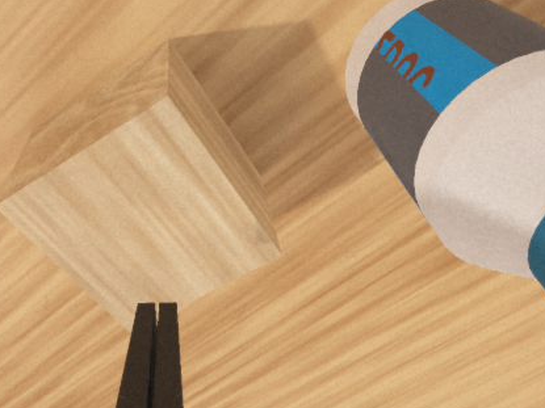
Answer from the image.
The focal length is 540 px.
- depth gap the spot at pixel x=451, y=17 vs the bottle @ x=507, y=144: 3.6 cm
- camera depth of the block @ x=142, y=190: 14.1 cm
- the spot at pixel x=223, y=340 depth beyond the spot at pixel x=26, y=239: 4.6 cm
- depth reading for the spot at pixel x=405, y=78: 14.3 cm
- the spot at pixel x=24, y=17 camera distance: 15.7 cm
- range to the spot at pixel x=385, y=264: 23.4 cm
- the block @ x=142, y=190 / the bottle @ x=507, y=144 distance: 8.6 cm
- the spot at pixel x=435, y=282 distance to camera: 24.4 cm
